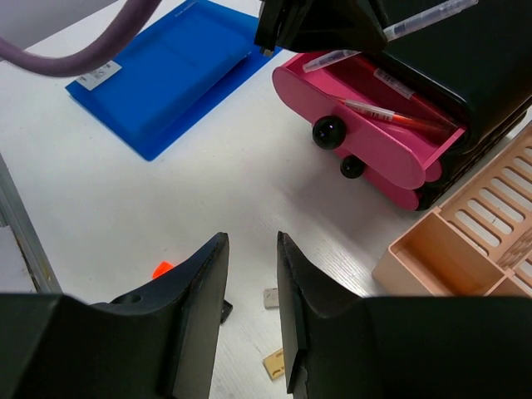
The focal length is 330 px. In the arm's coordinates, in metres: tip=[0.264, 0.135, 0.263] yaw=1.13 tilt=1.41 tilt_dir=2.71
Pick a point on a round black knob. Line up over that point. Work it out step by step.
Round black knob: pixel (329, 129)
Spot straight below the gripper: (281, 328)
Offset right in the image ~ 0.054 m
Offset up in the image ~ 0.138 m
Image right, in the arm's axes = (cos(yaw), sin(yaw)) = (cos(1.13), sin(1.13)) = (0.427, 0.904)
Image up, in the arm's axes = (-sin(yaw), cos(yaw)) = (-0.904, 0.427)
Move = offset right * image right + offset up * image up = 0.054 * (0.427, 0.904) + 0.138 * (-0.904, 0.427) = (-0.102, 0.108) m
Target = tip + move = (0.264, 0.135) + (-0.102, 0.108) = (0.162, 0.243) m
Distance to move = sqrt((-0.102)**2 + 0.108**2) = 0.149 m
Already lined up (within 0.02 m)? 0.149 >= 0.02, so no
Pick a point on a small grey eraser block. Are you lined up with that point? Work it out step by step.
Small grey eraser block: pixel (270, 293)
Spot straight below the gripper: (281, 328)
Offset right in the image ~ -0.011 m
Offset up in the image ~ 0.037 m
Image right, in the arm's axes = (cos(yaw), sin(yaw)) = (cos(1.13), sin(1.13)) = (0.427, 0.904)
Image up, in the arm's axes = (-sin(yaw), cos(yaw)) = (-0.904, 0.427)
Move = offset right * image right + offset up * image up = -0.011 * (0.427, 0.904) + 0.037 * (-0.904, 0.427) = (-0.038, 0.006) m
Target = tip + move = (0.264, 0.135) + (-0.038, 0.006) = (0.226, 0.141) m
Distance to move = sqrt((-0.038)**2 + 0.006**2) = 0.038 m
Lined up (within 0.02 m)? 0.038 >= 0.02, so no
